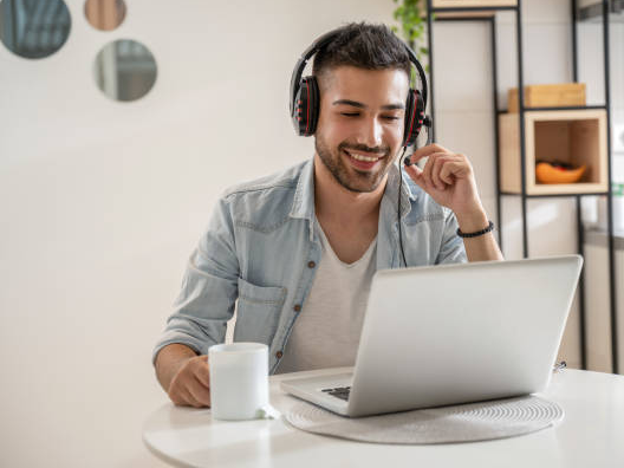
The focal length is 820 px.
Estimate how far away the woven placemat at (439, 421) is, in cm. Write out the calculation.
Endpoints: (285, 421), (561, 418)
Real span ≈ 37.1 cm
Apparent span = √((561 - 285)² + (421 - 418)²) = 276 px
Depth = focal length · real span / apparent span = 820 · 37.1 / 276 = 110.2 cm
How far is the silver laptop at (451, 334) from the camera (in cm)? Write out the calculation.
Endpoints: (282, 383), (555, 363)
Real span ≈ 36.0 cm
Apparent span = √((555 - 282)² + (383 - 363)²) = 274 px
Depth = focal length · real span / apparent span = 820 · 36.0 / 274 = 107.7 cm
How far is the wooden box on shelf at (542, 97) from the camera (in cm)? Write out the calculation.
Endpoints: (506, 99), (586, 93)
Real span ≈ 27.0 cm
Apparent span = √((586 - 506)² + (99 - 93)²) = 80 px
Depth = focal length · real span / apparent span = 820 · 27.0 / 80 = 276.8 cm
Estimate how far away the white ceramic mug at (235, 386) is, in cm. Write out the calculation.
Endpoints: (238, 342), (238, 421)
Real span ≈ 11.0 cm
Apparent span = 421 - 342 = 79 px
Depth = focal length · real span / apparent span = 820 · 11.0 / 79 = 114.2 cm
